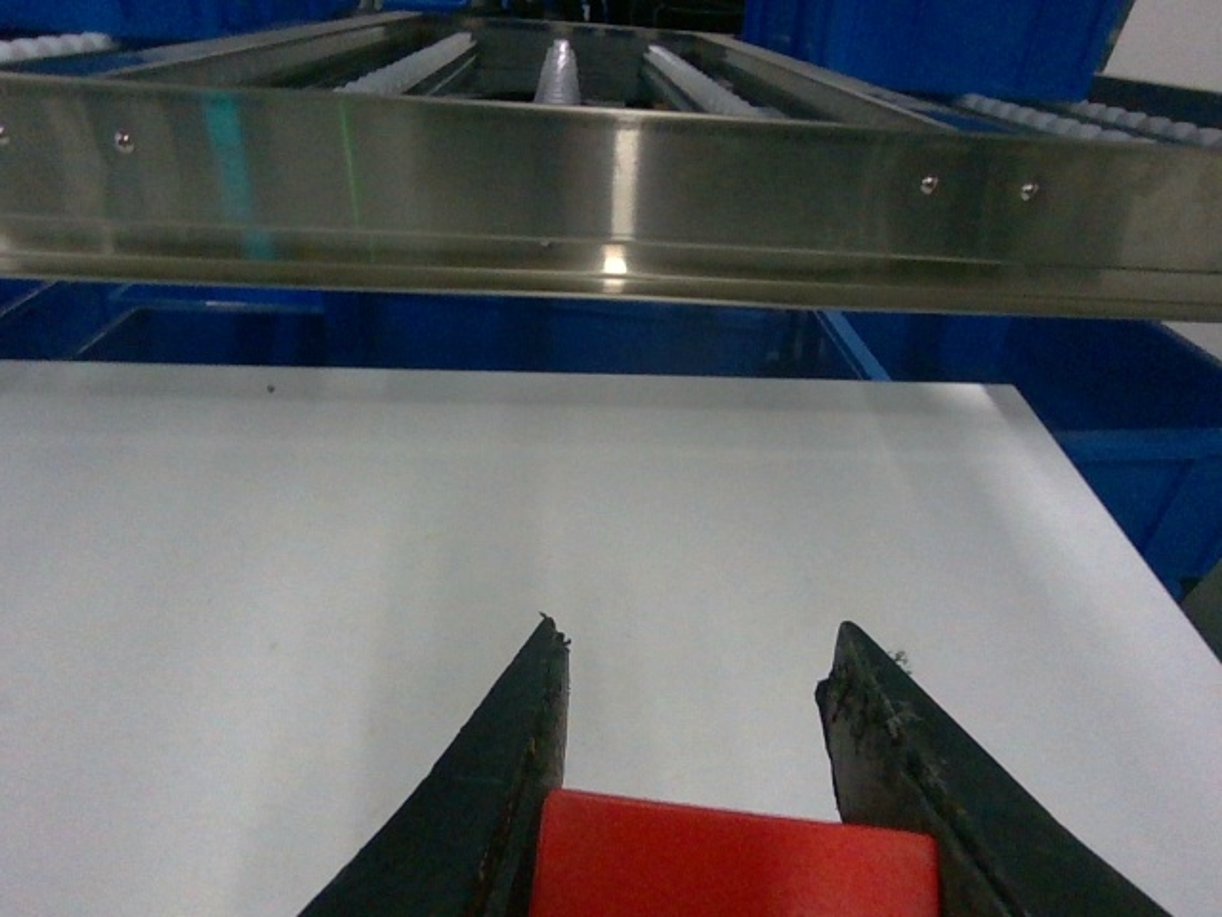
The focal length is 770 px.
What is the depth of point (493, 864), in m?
0.063
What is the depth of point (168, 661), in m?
0.334
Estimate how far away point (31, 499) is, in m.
0.399
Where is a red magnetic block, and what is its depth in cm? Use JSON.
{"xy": [617, 858], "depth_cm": 6.4}
